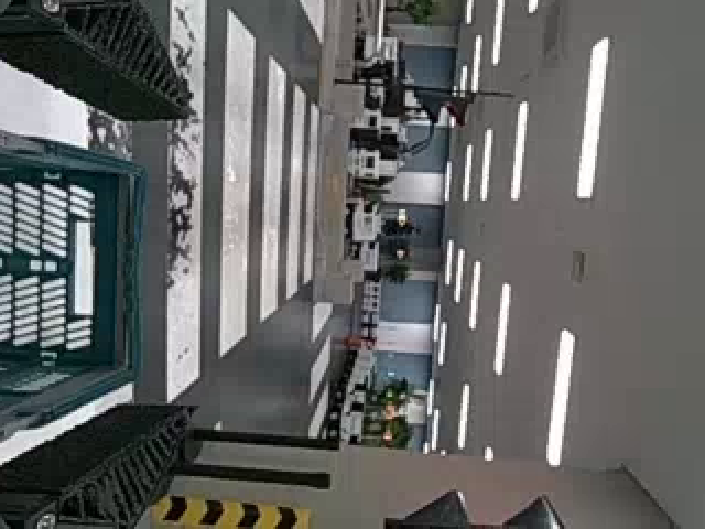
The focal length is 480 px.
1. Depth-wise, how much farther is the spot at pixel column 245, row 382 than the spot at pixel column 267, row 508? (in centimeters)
about 146 centimeters
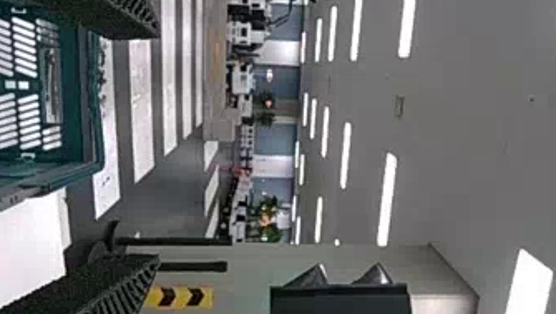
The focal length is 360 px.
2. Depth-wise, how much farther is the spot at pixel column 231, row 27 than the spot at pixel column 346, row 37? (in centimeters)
about 160 centimeters
